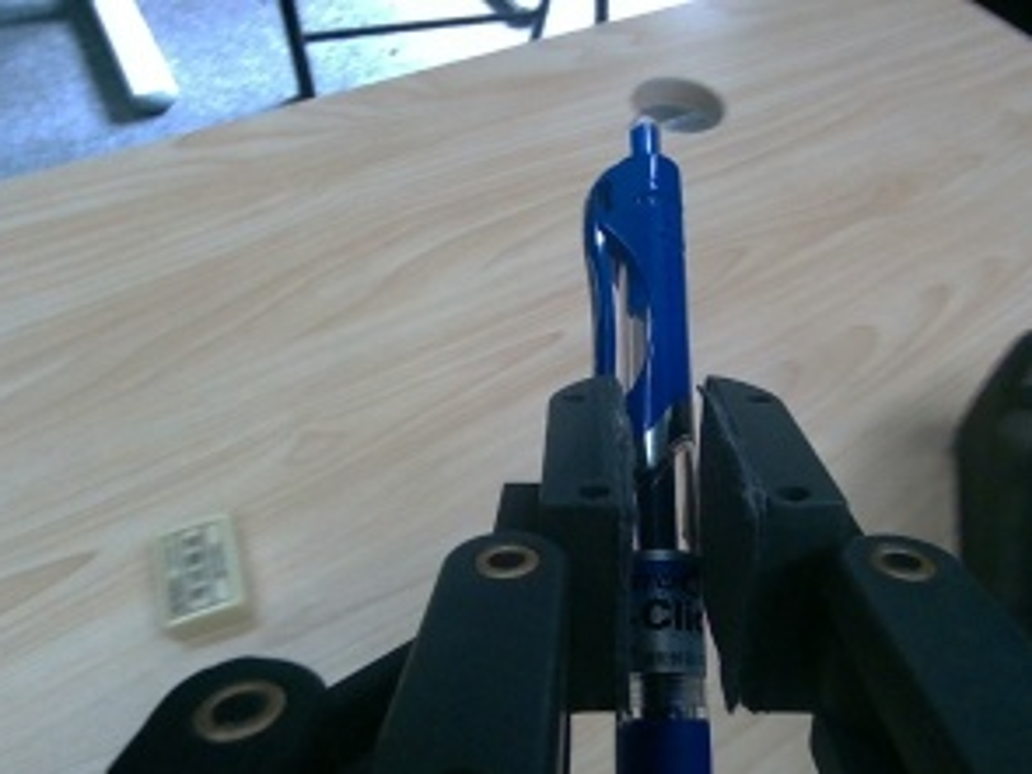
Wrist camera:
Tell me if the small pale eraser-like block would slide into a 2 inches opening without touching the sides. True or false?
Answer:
True
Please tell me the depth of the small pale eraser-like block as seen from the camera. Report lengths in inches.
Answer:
About 8.8 inches from the camera.
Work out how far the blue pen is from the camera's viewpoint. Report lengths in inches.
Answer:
4.8 inches, roughly.
